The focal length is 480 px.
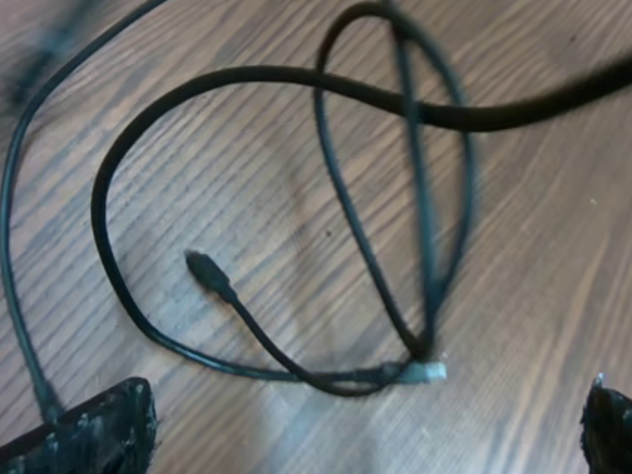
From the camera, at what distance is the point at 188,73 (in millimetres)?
290

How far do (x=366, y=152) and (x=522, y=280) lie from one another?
12.5 centimetres

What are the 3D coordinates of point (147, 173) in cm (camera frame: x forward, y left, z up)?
(26.8, 8.8, 3.4)

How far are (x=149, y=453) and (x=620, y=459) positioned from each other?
8.7cm

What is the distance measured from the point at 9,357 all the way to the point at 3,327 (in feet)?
0.04

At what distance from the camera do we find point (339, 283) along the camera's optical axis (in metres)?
0.27

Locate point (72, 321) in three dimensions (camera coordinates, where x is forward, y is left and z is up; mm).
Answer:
(241, 113, -40)

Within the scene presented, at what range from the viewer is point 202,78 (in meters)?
0.29

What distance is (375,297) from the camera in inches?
10.54

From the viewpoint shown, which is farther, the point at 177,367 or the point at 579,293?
the point at 579,293

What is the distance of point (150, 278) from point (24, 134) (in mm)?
99

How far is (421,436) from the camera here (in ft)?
0.82

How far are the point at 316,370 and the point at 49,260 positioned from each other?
0.14 meters

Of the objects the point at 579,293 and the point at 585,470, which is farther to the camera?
the point at 579,293

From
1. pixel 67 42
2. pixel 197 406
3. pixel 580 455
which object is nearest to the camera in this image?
pixel 197 406

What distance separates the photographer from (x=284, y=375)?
9.75 inches

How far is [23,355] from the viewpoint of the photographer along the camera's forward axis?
23.3cm

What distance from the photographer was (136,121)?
276mm

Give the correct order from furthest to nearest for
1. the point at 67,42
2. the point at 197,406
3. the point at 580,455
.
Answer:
the point at 67,42 > the point at 580,455 > the point at 197,406

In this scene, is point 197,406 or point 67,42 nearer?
point 197,406

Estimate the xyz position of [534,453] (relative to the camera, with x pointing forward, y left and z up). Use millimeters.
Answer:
(255, -122, -121)

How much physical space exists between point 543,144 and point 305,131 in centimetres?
16.7

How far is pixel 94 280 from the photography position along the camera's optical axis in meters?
0.25
